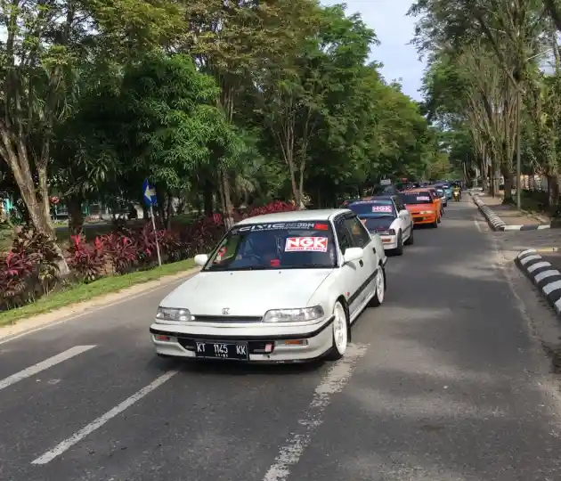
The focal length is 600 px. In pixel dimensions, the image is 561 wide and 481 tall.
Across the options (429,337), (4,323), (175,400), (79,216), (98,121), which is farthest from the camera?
(79,216)

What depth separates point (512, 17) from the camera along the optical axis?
25453mm

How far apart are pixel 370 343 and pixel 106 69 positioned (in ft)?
37.3

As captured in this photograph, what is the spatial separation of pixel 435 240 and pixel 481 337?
11956mm

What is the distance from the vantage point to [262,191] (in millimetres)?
37625

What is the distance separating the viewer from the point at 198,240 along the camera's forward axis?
20.7m

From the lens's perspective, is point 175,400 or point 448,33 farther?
point 448,33

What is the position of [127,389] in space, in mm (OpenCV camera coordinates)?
(-1426, 1392, 5590)

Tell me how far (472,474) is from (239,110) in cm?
2549

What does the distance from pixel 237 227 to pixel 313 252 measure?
1.17 meters

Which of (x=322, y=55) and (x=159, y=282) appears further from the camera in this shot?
(x=322, y=55)

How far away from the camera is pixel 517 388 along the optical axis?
16.8ft

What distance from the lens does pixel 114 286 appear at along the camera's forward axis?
1246 centimetres

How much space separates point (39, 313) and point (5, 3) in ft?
20.0

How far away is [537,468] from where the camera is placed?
369 cm

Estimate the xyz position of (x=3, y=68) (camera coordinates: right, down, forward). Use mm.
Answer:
(-5867, -3644, 12664)

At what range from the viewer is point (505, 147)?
3712 centimetres

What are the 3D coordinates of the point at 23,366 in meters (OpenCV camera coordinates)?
(-2.90, 1.42, 6.77)

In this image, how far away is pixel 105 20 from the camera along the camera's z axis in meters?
13.4

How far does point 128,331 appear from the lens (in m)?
8.16

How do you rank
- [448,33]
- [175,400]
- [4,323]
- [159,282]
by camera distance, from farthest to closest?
1. [448,33]
2. [159,282]
3. [4,323]
4. [175,400]

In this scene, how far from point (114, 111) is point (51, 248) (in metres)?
5.22

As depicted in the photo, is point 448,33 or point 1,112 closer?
point 1,112
